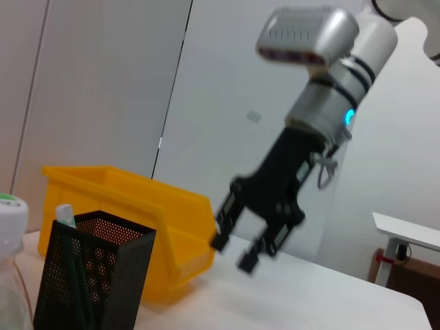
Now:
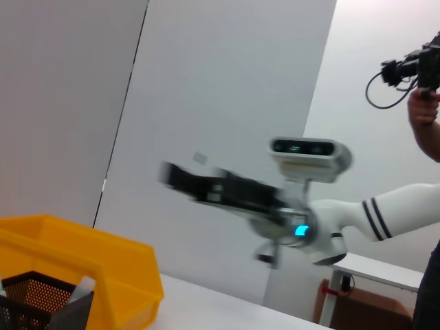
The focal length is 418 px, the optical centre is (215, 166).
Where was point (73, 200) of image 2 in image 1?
[132, 156]
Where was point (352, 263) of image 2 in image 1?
[410, 231]
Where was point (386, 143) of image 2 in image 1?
out of view
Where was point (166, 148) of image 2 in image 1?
[219, 107]
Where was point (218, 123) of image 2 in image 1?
[273, 80]
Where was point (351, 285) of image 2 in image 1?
[408, 255]
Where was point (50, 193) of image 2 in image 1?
[111, 148]
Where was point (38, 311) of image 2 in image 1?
[106, 241]
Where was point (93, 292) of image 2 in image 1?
[155, 231]
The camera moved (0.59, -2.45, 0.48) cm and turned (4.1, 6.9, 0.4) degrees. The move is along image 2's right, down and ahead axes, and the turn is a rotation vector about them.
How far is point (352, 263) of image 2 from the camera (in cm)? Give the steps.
Same point in image 1: (410, 231)
Lens distortion: small
Without the rotation = (410, 231) rotated by (-4.1, -6.9, -0.4) degrees = (354, 257)
Disparity in y = 257 - 263 = -6 px, too small to triangulate
Depth ~ 205.3 cm
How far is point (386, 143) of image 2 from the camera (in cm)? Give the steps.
Same point in image 1: out of view, so can't triangulate
Depth ~ 263.3 cm
